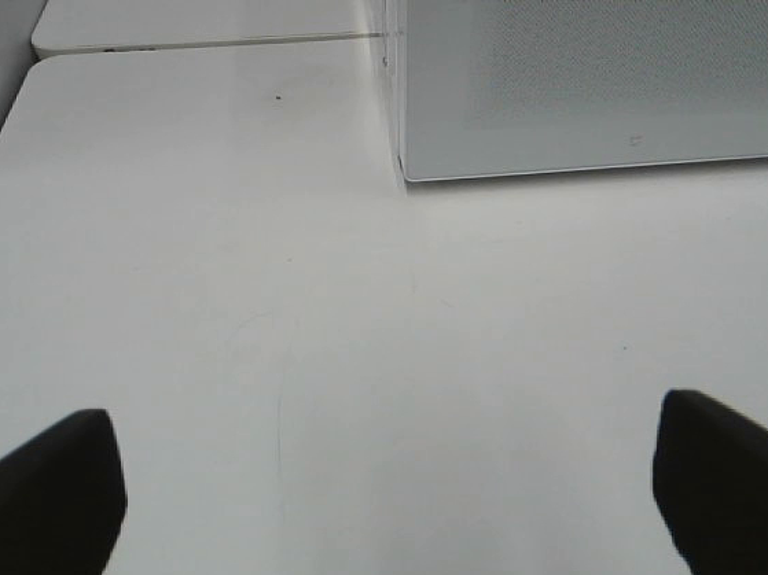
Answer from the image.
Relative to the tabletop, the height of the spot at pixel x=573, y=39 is 12.5 cm.
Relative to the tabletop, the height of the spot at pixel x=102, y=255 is 0.0 cm.
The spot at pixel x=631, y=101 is 7.5 cm above the tabletop.
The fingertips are 24.4 cm off the tabletop.
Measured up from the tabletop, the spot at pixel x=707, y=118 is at 5.5 cm.
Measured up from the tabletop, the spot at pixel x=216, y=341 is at 0.0 cm.
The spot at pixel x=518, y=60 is 11.5 cm above the tabletop.
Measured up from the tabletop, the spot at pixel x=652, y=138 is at 4.0 cm.
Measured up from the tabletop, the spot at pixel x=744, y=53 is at 10.7 cm.
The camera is 35.6 cm above the tabletop.
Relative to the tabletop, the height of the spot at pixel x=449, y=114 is 7.6 cm.
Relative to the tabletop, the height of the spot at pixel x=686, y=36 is 12.2 cm.
